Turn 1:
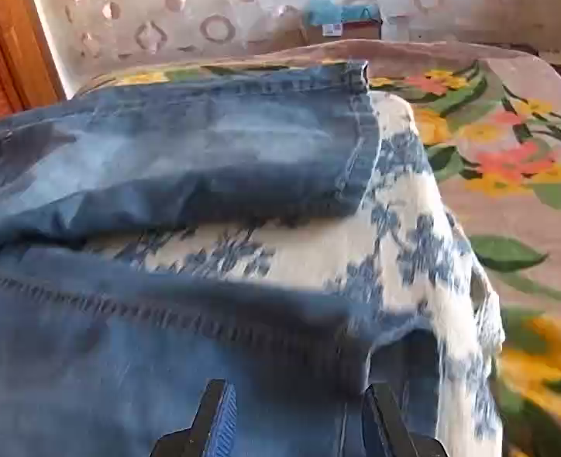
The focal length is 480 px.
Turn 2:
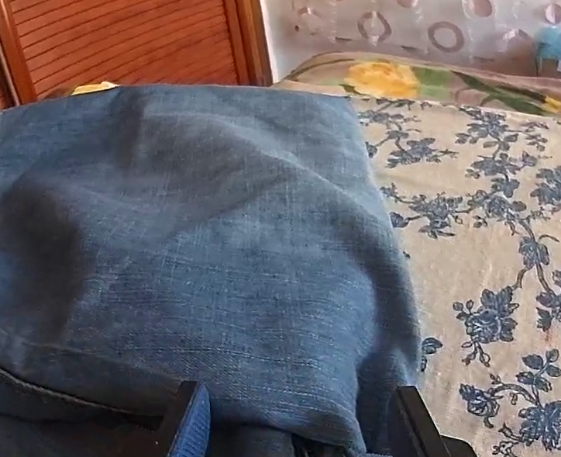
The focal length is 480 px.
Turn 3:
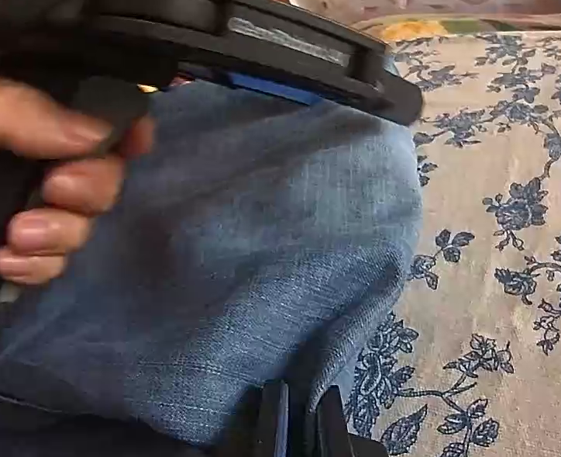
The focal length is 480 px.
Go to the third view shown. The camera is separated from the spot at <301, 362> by 5.1 in.
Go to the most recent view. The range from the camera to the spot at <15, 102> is 4.5 in.
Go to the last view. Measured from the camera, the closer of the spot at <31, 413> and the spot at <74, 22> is the spot at <74, 22>.
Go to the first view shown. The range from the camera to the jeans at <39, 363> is 7.8 in.
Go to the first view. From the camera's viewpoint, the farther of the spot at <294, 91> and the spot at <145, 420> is the spot at <294, 91>.
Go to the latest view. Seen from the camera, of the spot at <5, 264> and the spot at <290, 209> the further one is the spot at <290, 209>.
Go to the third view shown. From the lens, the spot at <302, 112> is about 8.6 in away.
